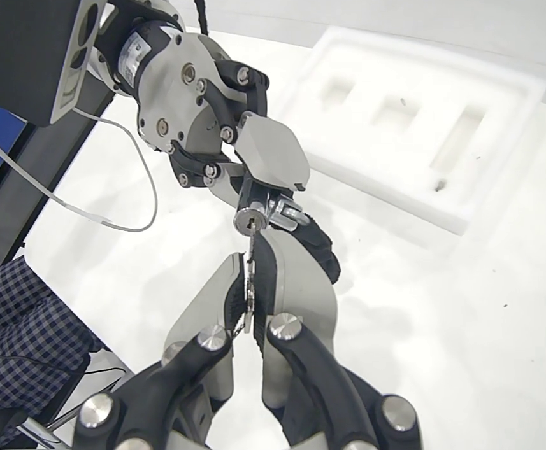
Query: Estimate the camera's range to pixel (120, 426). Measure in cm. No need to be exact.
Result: It's about 6 centimeters away.
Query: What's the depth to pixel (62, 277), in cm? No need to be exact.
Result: It's 54 centimeters away.
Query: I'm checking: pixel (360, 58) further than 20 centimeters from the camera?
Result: yep
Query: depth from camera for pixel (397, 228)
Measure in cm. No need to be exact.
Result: About 39 centimeters.
